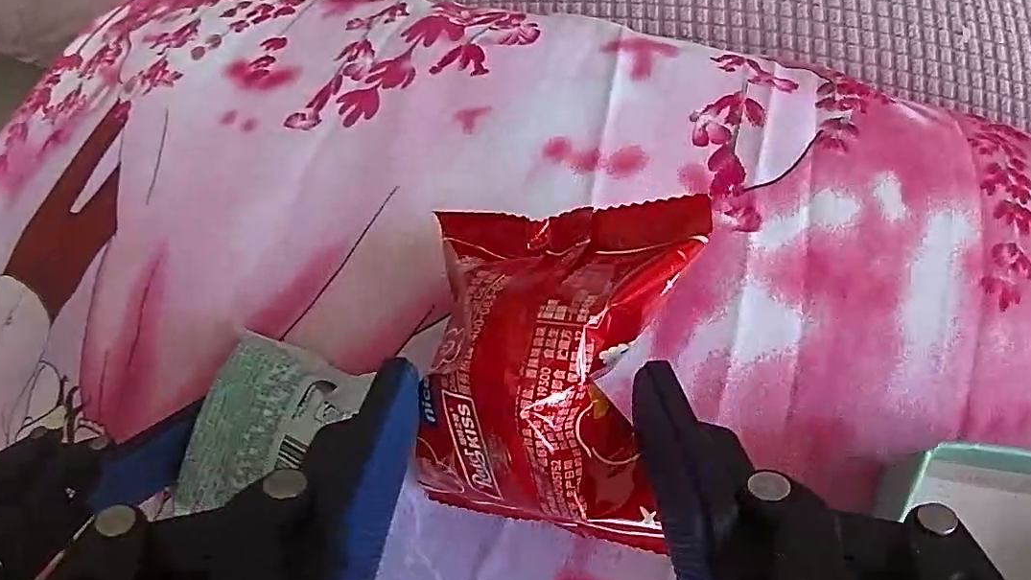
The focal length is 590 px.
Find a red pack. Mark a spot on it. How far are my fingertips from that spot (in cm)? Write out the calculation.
Where the fingertips would meet: at (524, 381), depth ~ 12.9 cm
Red pack: at (521, 435), depth ~ 10.6 cm
Ahead = object depth - fingertip depth = 10.6 - 12.9 = -2.3 cm
Right of the fingertips ~ -0.1 cm
Down from the fingertips ~ 0.4 cm
Straight-line distance = sqrt(ahead**2 + right**2 + down**2) = sqrt((-2.3)**2 + (-0.1)**2 + 0.4**2) = 2.3 cm
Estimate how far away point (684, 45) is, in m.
0.205
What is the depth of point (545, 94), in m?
0.201
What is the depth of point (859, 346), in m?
0.134
